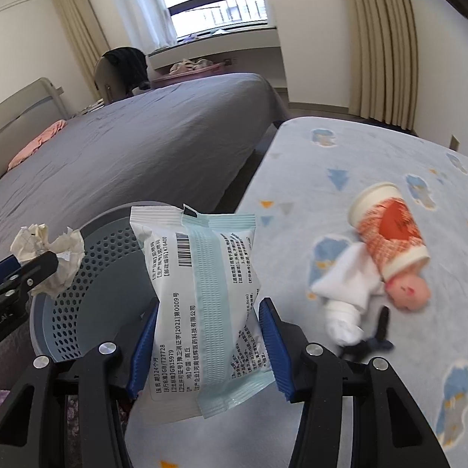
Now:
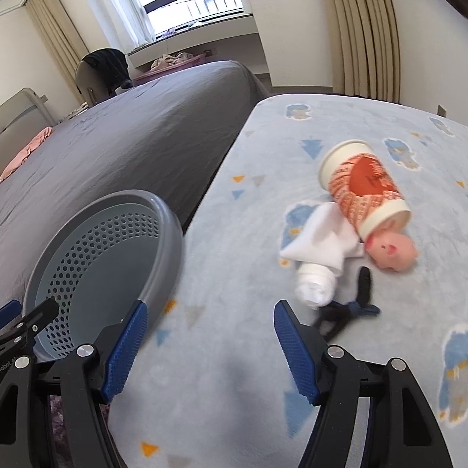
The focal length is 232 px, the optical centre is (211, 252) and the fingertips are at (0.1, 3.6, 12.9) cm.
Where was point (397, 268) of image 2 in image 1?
[412, 307]
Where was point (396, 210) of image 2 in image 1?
[418, 256]
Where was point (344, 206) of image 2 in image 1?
[371, 246]
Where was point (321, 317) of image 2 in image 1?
[344, 350]
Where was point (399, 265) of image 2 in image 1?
[413, 306]
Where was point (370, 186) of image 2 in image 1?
[398, 231]
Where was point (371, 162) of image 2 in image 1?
[400, 206]
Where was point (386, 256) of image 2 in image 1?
[404, 297]
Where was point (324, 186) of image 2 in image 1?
[352, 223]
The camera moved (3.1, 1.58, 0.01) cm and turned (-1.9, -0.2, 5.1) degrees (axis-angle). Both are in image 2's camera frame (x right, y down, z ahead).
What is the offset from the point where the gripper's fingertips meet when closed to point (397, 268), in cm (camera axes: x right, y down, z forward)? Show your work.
Same point in image 1: (412, 307)
Lens distortion: too large to triangulate
Estimated depth ≈ 14.8 cm
Right of the camera ≈ 15.8 cm
Down from the camera ≈ 1.4 cm
Offset = (right, down, depth) - fingertips = (15.8, 1.4, 14.8) - (0.1, 3.6, 12.9) = (15.7, -2.2, 1.9) cm
Between the fingers? no
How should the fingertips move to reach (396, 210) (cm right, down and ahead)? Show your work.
Same point in image 1: (418, 256)
Lens distortion: too large to triangulate
Estimated depth ≈ 13.4 cm
Right of the camera ≈ 14.2 cm
Down from the camera ≈ -3.2 cm
Offset = (right, down, depth) - fingertips = (14.2, -3.2, 13.4) - (0.1, 3.6, 12.9) = (14.1, -6.8, 0.5) cm
Between the fingers? no
